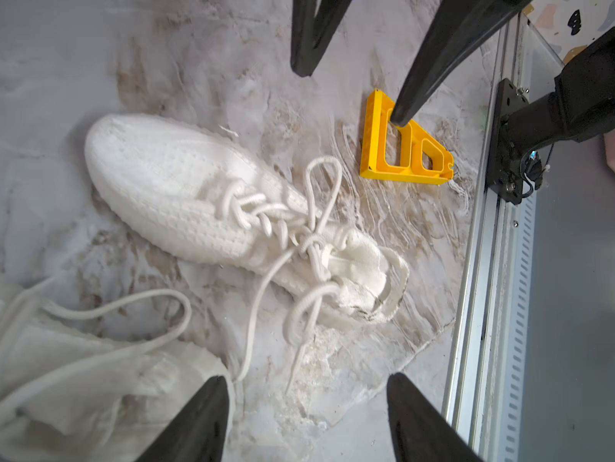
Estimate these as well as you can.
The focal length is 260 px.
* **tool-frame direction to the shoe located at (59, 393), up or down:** down
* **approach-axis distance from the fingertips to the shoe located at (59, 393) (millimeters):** 12
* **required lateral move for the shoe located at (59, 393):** left
